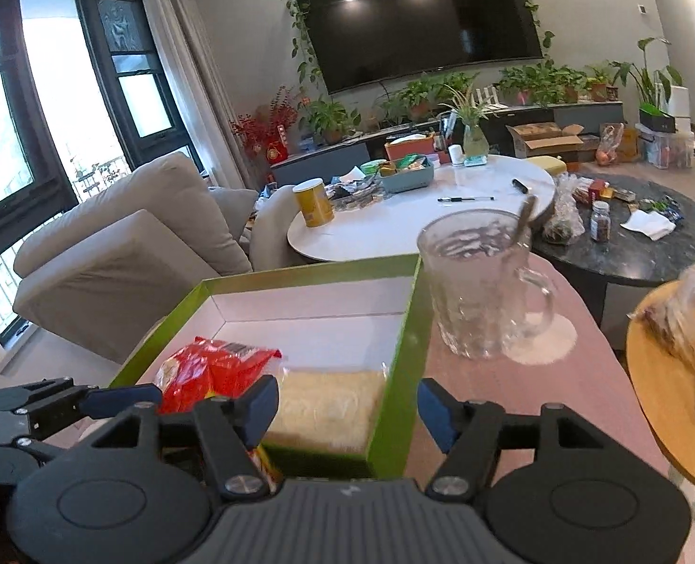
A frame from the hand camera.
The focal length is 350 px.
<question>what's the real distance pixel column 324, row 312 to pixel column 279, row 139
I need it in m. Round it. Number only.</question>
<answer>2.24</answer>
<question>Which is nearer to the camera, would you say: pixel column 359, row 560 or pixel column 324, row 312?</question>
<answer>pixel column 359, row 560</answer>
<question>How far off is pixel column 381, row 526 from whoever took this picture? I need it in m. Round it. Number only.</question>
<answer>0.04</answer>
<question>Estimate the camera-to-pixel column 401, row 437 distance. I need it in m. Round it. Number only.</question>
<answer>0.21</answer>
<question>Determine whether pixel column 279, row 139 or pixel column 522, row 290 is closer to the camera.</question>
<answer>pixel column 522, row 290</answer>
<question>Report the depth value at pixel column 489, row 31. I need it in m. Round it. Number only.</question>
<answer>1.84</answer>
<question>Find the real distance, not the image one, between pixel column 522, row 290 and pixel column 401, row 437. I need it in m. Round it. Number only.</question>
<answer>0.14</answer>
